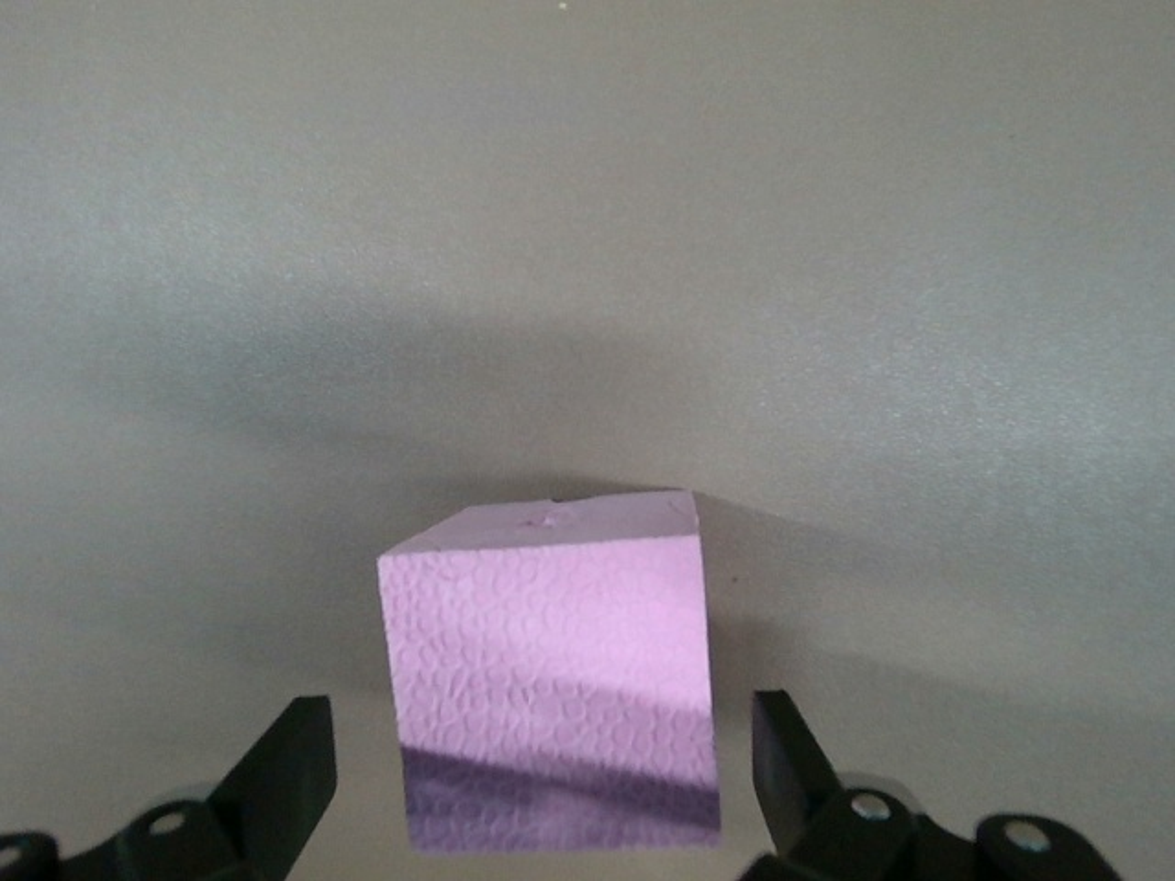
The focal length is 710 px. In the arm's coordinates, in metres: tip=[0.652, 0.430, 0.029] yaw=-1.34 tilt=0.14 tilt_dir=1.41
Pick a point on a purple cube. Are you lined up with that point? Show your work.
Purple cube: at (544, 623)
Going straight down, the gripper lands at: (545, 701)
Error right in the picture ~ 0.007 m
Error up in the picture ~ 0.028 m
Picture right, in the arm's axes = (cos(yaw), sin(yaw)) = (cos(-1.34), sin(-1.34)) = (0.229, -0.973)
Picture up, in the arm's axes = (-sin(yaw), cos(yaw)) = (0.973, 0.229)
Move = error right * picture right + error up * picture up = 0.007 * (0.229, -0.973) + 0.028 * (0.973, 0.229) = (0.029, 0.000) m
Goal = tip + move = (0.652, 0.430) + (0.029, 0.000) = (0.681, 0.430) m
Length of the move = sqrt(0.029**2 + 0.000**2) = 0.029 m
Lined up (within 0.02 m)? 0.029 >= 0.02, so no
